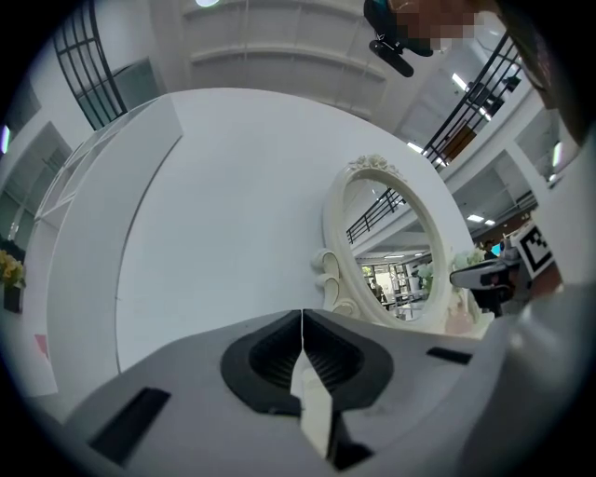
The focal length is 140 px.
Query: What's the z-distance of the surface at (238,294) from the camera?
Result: 328 millimetres.
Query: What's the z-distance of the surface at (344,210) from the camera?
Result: 422 millimetres.
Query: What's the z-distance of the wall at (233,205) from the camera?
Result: 425 millimetres.
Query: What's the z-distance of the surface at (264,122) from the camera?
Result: 666 millimetres.
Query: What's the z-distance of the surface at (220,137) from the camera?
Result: 567 millimetres.
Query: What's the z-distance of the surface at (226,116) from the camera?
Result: 670 millimetres.
